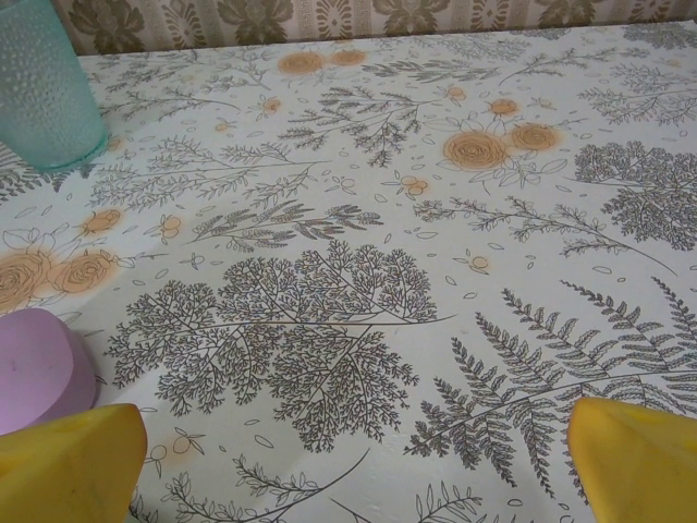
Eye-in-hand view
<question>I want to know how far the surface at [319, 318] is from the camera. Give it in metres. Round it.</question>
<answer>Maybe 0.20 metres.</answer>
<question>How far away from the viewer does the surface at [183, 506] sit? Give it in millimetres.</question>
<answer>Its depth is about 155 millimetres.</answer>
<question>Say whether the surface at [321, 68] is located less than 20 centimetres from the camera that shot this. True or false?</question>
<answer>false</answer>
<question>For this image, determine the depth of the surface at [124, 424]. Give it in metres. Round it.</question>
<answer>Maybe 0.09 metres.</answer>
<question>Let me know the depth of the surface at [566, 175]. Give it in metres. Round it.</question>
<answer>Approximately 0.25 metres.</answer>
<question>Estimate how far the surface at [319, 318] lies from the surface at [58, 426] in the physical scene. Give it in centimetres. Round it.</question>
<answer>approx 13 centimetres</answer>
